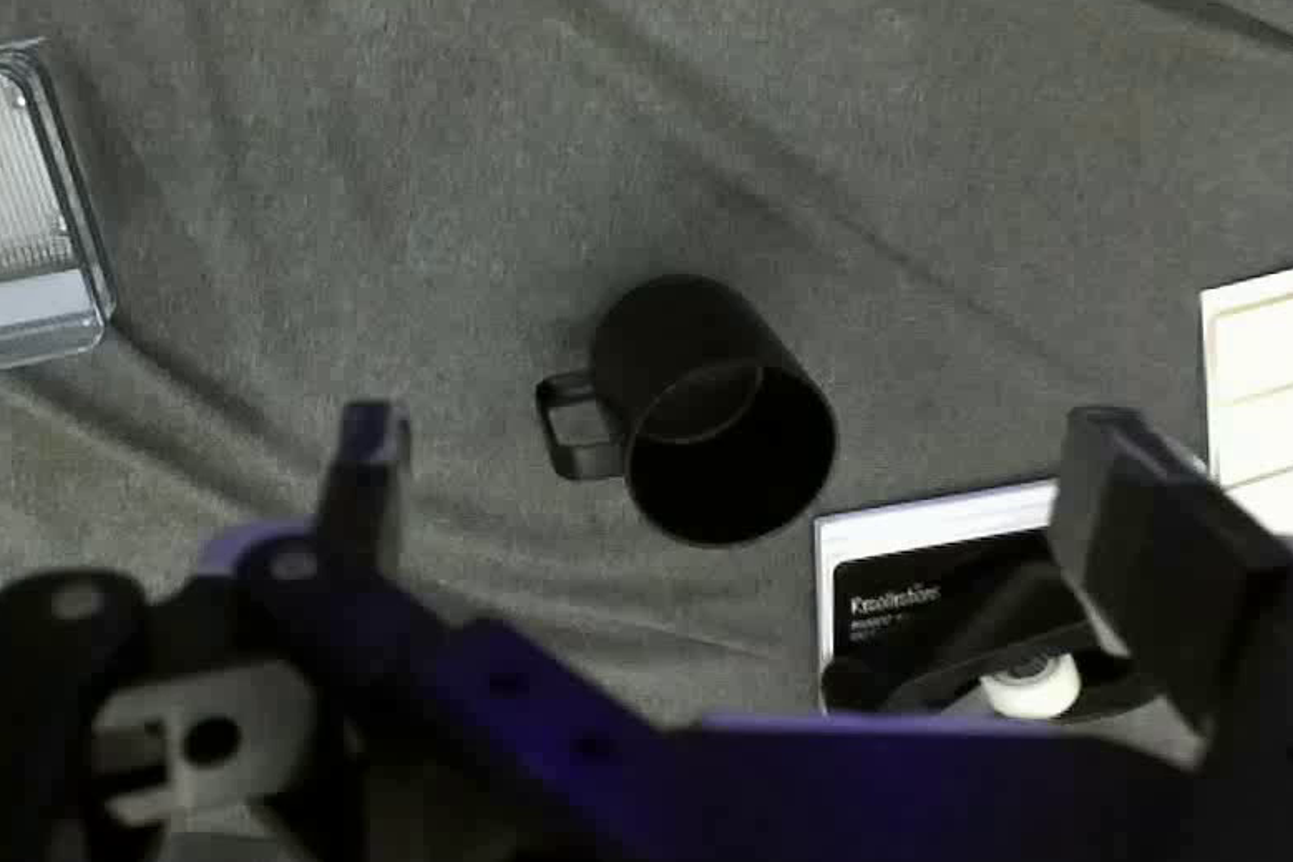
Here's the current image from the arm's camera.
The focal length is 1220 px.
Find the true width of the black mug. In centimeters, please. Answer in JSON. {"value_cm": 11.4}
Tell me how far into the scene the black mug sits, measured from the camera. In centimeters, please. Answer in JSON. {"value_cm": 52.8}
